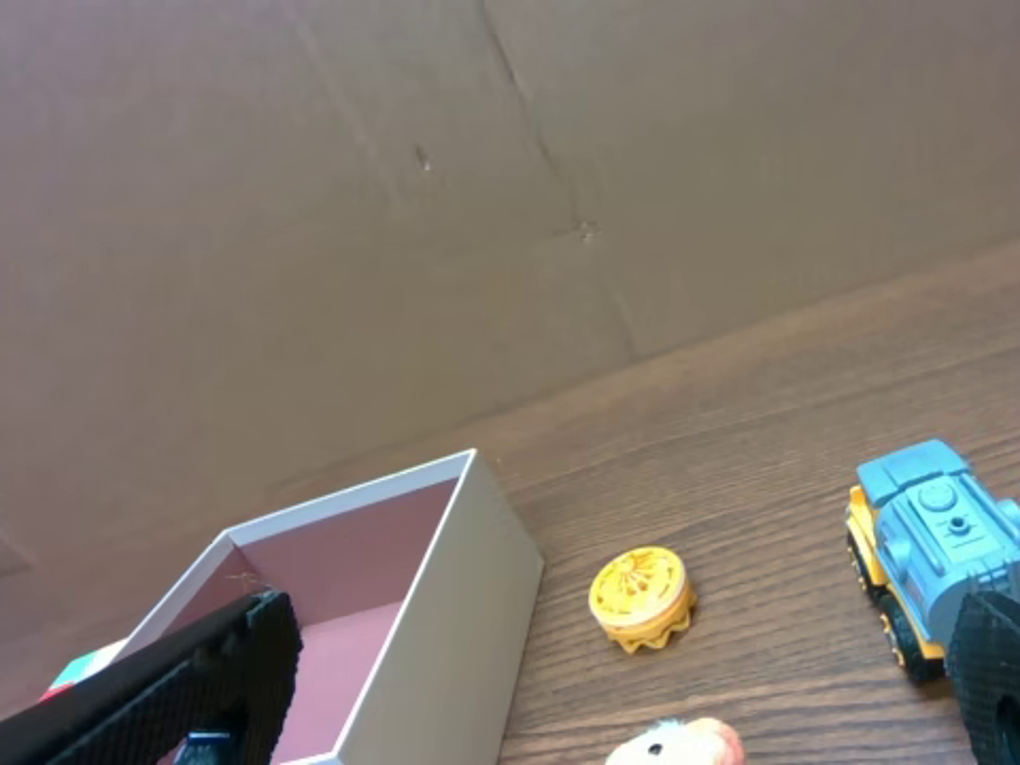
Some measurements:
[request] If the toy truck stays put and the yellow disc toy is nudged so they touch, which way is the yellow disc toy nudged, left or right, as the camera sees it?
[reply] right
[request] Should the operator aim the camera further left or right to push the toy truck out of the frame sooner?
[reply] left
